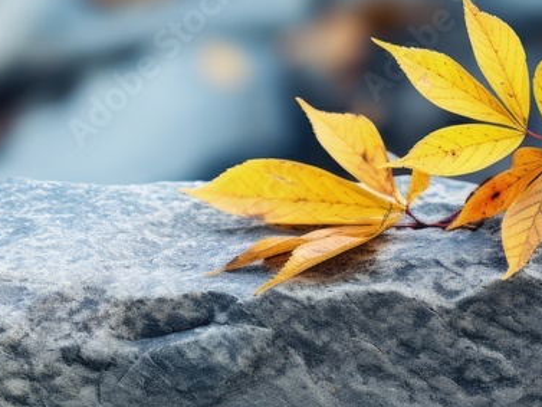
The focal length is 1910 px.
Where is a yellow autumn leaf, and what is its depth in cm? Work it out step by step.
Pixel: (291, 194)
Opposite edges: (184, 190), (396, 206)
Span in pixels = √((396 - 184)² + (206 - 190)²) = 213 px
Actual span ≈ 6.5 cm
Depth = focal length × actual span / span in pixels = 1910 × 6.5 / 213 = 58.3 cm
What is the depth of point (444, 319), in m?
0.552
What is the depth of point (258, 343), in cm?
55.4
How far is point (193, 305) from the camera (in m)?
0.562
